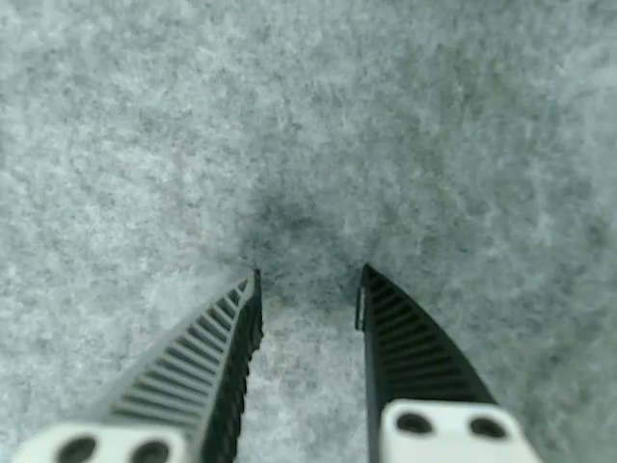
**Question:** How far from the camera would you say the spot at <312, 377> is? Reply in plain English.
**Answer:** 12.6 cm, roughly.

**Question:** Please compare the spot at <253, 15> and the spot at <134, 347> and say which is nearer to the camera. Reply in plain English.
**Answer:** That's the spot at <253, 15>.

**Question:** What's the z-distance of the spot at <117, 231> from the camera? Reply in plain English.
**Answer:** Maybe 11.3 cm.

